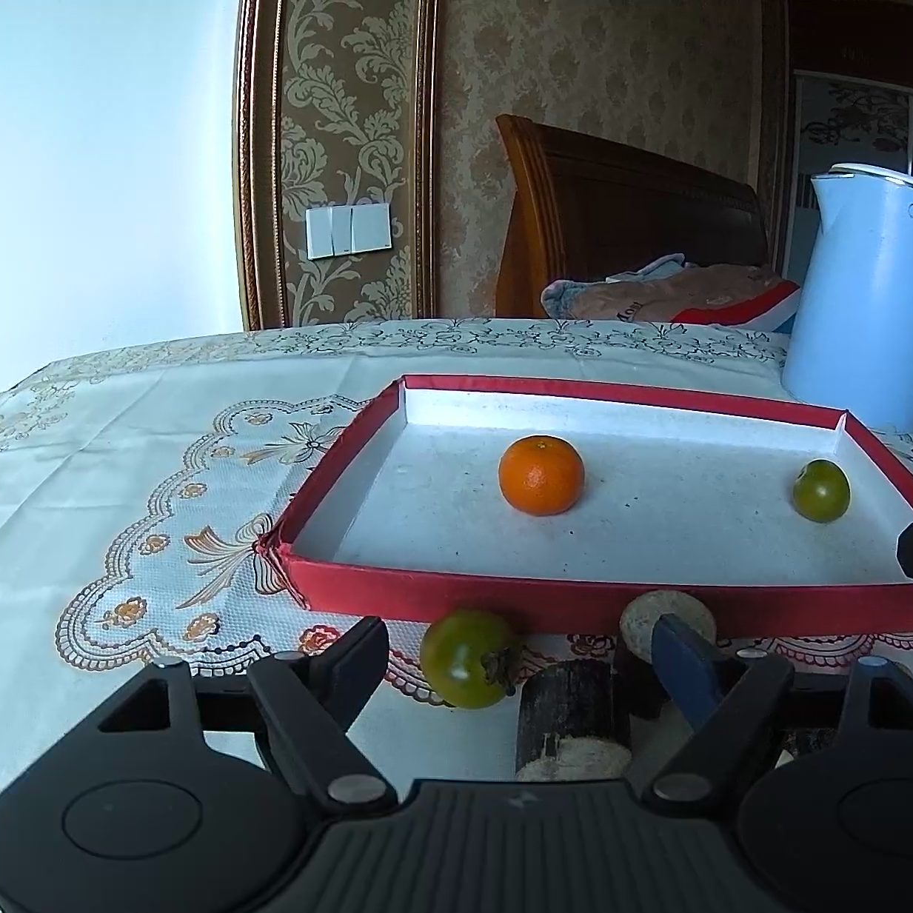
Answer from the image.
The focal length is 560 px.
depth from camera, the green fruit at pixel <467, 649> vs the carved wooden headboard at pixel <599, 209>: closer
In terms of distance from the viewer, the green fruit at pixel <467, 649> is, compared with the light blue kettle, closer.
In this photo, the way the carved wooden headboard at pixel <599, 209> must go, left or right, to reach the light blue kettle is right.
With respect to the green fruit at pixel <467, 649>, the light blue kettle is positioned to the right in the frame.
